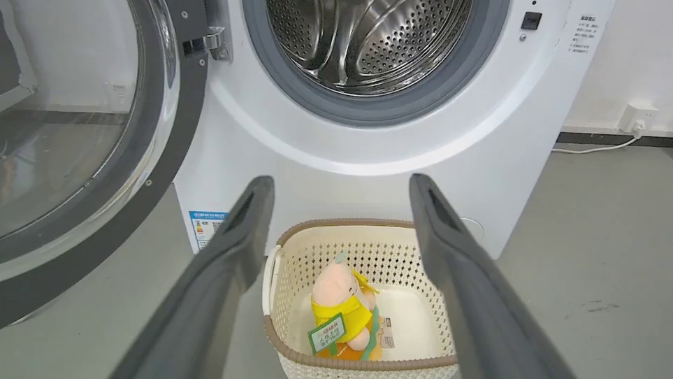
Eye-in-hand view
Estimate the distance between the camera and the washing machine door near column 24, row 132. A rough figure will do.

about 286 mm

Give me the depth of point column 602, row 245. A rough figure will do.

about 780 mm

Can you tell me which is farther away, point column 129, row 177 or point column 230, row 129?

point column 230, row 129

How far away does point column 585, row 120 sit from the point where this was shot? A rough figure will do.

about 1093 mm

